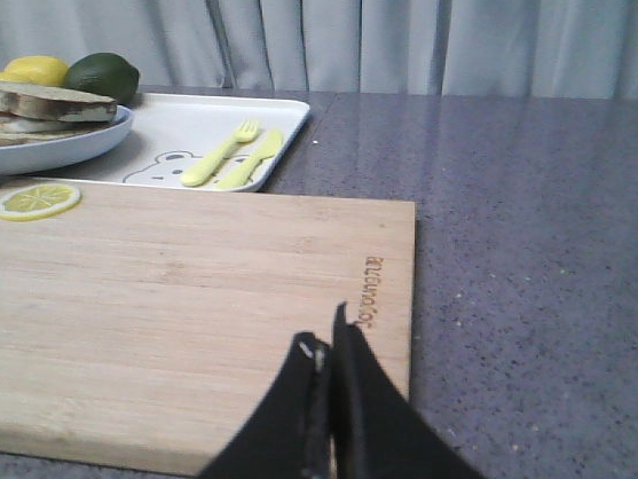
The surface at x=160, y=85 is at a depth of 805 millimetres.
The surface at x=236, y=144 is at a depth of 570 millimetres.
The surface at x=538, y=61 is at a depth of 709 millimetres.
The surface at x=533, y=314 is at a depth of 324 millimetres.
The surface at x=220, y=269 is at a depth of 341 millimetres.
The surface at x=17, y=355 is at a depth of 277 millimetres.
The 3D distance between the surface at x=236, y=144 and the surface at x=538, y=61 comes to 408 millimetres.
